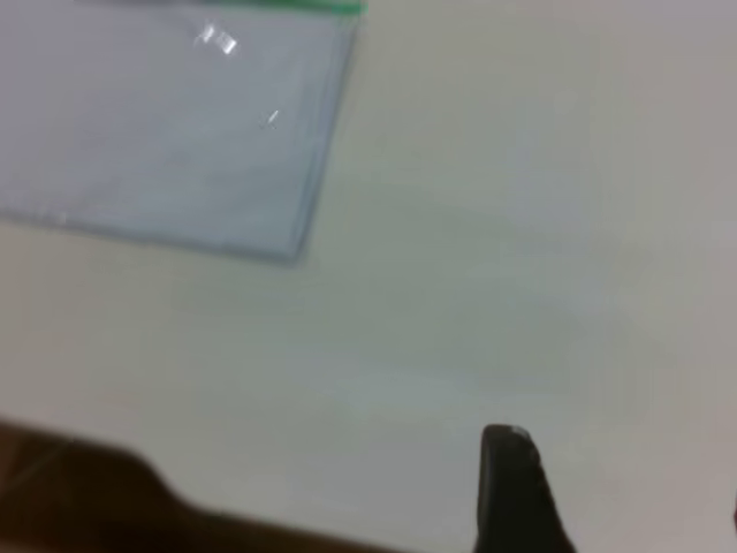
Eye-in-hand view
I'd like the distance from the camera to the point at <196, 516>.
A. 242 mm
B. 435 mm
B.

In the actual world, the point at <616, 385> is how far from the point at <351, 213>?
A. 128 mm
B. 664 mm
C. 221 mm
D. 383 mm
C.

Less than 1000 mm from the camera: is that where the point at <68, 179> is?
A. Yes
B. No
A.

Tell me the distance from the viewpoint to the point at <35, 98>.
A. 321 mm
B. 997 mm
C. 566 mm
C.

